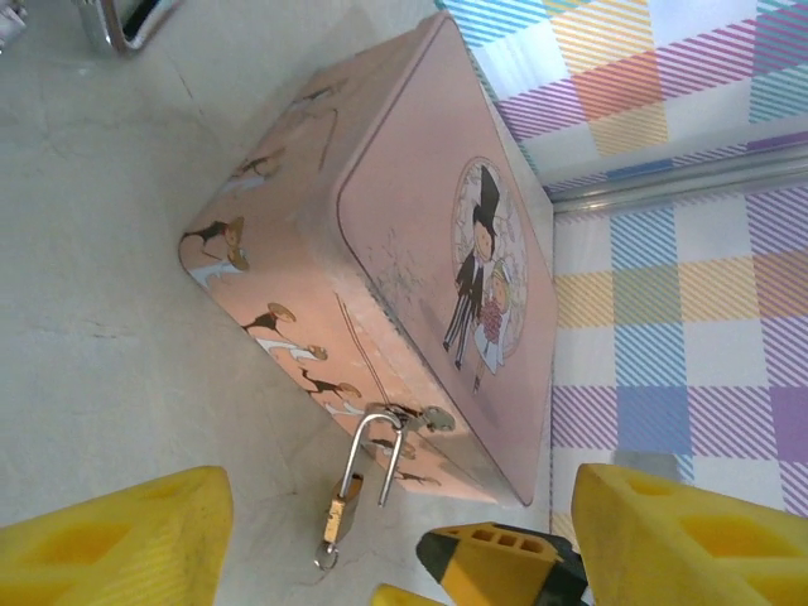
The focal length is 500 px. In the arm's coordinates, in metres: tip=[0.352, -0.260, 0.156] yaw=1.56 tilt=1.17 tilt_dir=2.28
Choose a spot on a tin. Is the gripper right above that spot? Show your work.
Tin: at (417, 254)
Going straight down, the gripper lands at: (32, 457)
Error right in the picture ≈ 0.094 m
Error up in the picture ≈ 0.079 m
Picture right, in the arm's axes = (cos(yaw), sin(yaw)) = (cos(1.56), sin(1.56)) = (0.011, 1.000)
Picture up, in the arm's axes = (-sin(yaw), cos(yaw)) = (-1.000, 0.011)
Move = error right × picture right + error up × picture up = 0.094 × (0.011, 1.000) + 0.079 × (-1.000, 0.011) = (-0.078, 0.095) m
Goal = tip + move = (0.352, -0.260) + (-0.078, 0.095) = (0.274, -0.165) m
Length of the move = √((-0.078)² + 0.095²) = 0.123 m
Lined up (within 0.02 m)? 0.123 ≥ 0.02, so no
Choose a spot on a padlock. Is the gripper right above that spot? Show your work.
Padlock: at (335, 505)
Going straight down, the gripper lands at: (32, 457)
Error right in the picture ≈ 0.134 m
Error up in the picture ≈ -0.035 m
Picture right, in the arm's axes = (cos(yaw), sin(yaw)) = (cos(1.56), sin(1.56)) = (0.011, 1.000)
Picture up, in the arm's axes = (-sin(yaw), cos(yaw)) = (-1.000, 0.011)
Move = error right × picture right + error up × picture up = 0.134 × (0.011, 1.000) + (-0.035) × (-1.000, 0.011) = (0.036, 0.134) m
Goal = tip + move = (0.352, -0.260) + (0.036, 0.134) = (0.388, -0.126) m
Length of the move = √(0.036² + 0.134²) = 0.139 m
Lined up (within 0.02 m)? 0.139 ≥ 0.02, so no
